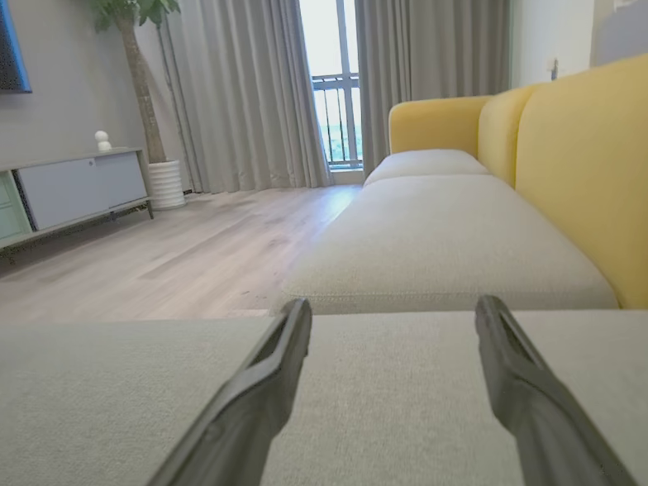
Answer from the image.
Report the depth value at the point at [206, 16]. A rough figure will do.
373 cm
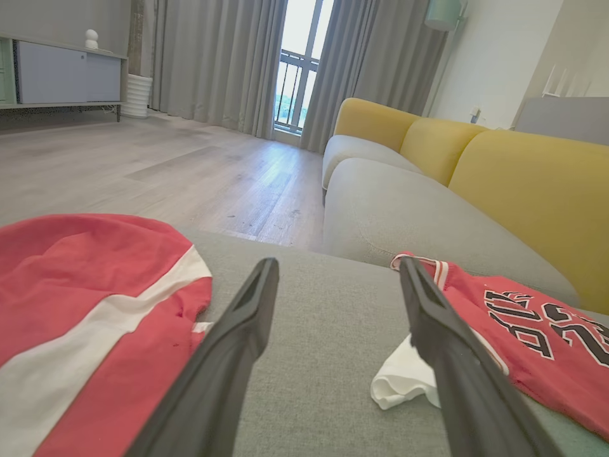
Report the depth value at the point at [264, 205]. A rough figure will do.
163 cm
